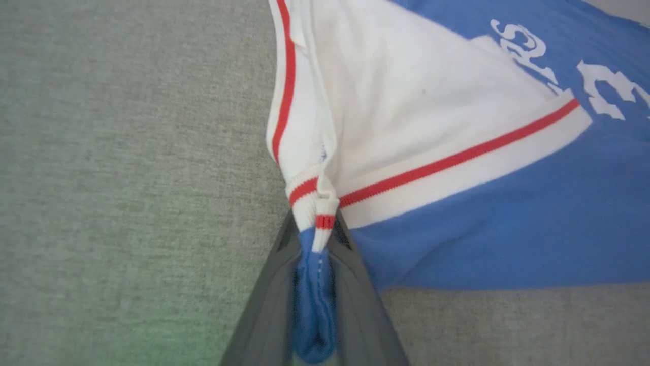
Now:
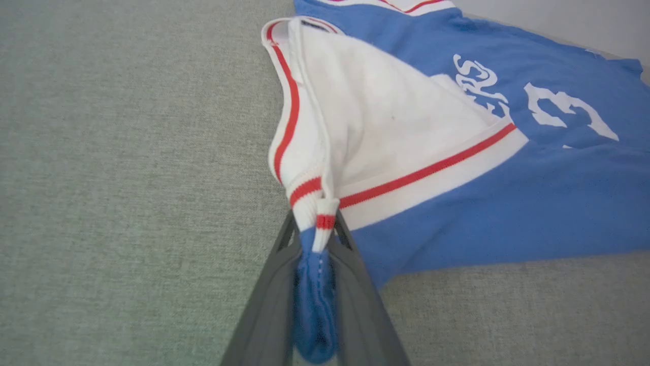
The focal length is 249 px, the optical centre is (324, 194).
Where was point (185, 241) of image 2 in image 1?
[124, 267]
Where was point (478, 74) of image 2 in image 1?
[525, 41]
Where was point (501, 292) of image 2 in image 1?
[540, 336]
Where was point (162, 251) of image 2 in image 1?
[92, 280]
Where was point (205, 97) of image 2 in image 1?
[164, 58]
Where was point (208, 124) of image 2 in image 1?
[166, 96]
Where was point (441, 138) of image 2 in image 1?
[485, 129]
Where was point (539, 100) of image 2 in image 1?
[596, 82]
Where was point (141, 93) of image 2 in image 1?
[80, 51]
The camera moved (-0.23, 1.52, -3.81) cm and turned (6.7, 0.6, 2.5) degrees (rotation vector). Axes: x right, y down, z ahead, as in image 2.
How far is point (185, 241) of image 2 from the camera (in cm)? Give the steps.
In image 1: (124, 267)
Lens distortion: too large to triangulate
Estimated depth ≈ 11.7 cm
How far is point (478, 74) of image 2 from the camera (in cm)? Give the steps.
In image 1: (525, 41)
Lens distortion: too large to triangulate
Estimated depth ≈ 21.0 cm
